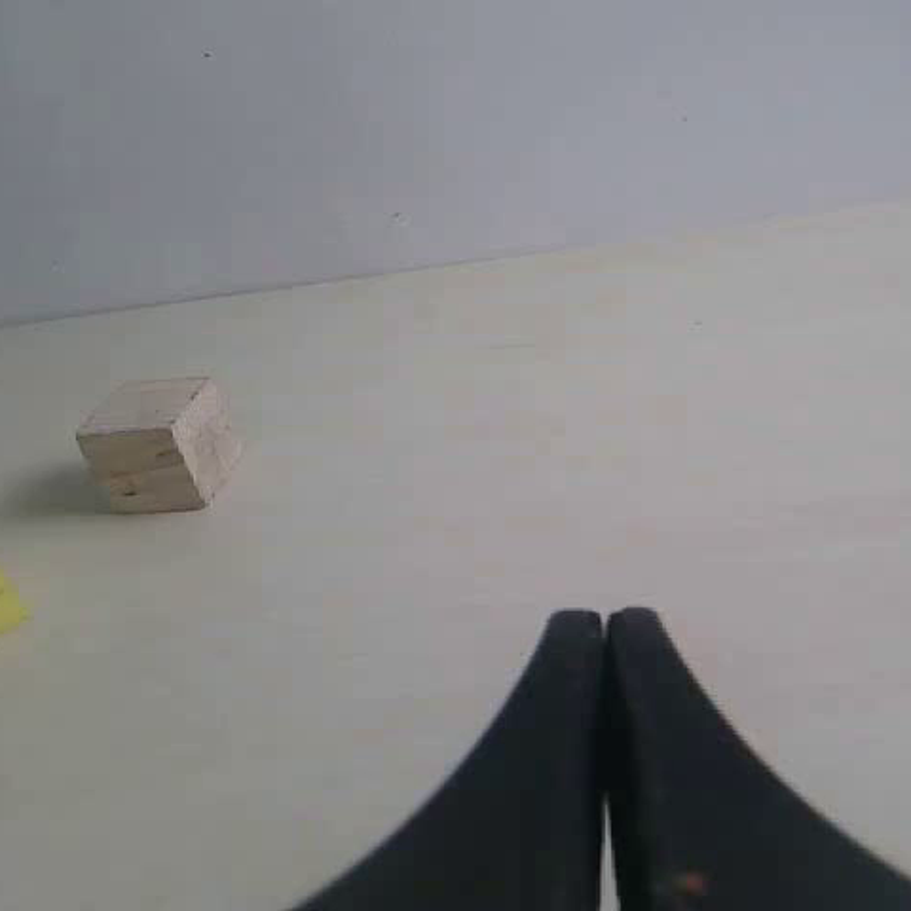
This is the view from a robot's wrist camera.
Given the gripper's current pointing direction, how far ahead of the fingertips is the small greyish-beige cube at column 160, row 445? 315 millimeters
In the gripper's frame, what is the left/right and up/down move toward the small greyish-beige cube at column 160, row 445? 202 millimeters to the left, 93 millimeters down
